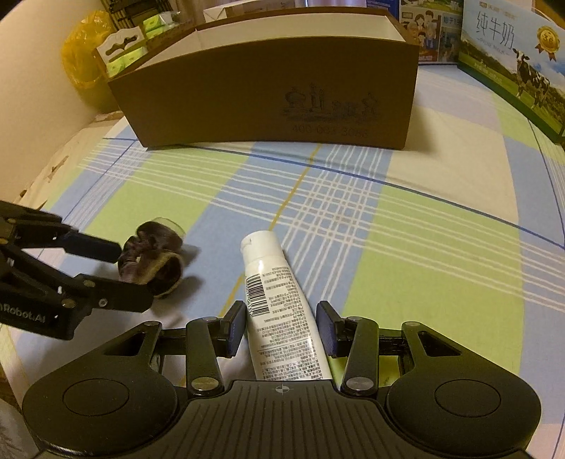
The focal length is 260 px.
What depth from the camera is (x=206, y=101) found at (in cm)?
24.1

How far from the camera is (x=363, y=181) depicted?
22.7cm

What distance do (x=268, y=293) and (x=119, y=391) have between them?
3.81 inches

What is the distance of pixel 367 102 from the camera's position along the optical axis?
208 millimetres

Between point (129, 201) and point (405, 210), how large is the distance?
28.7 centimetres

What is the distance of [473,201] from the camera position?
19.8cm

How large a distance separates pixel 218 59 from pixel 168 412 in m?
0.258

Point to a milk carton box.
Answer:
[512, 60]

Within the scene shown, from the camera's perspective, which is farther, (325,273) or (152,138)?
(152,138)

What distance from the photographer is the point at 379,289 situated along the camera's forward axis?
6.77 inches

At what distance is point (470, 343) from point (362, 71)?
226 millimetres

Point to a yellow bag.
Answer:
(79,60)

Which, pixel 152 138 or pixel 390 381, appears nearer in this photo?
pixel 390 381

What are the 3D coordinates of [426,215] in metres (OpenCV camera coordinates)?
(0.122, -0.025, 0.199)

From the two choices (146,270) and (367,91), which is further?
(367,91)

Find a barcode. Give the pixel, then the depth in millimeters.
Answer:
[257, 294], 140 millimeters

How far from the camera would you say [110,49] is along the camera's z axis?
2.901ft

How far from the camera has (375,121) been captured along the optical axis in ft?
0.733

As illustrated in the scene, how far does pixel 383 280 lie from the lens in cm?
17.5

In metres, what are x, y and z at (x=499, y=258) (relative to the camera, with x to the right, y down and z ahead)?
(0.181, 0.012, 0.164)
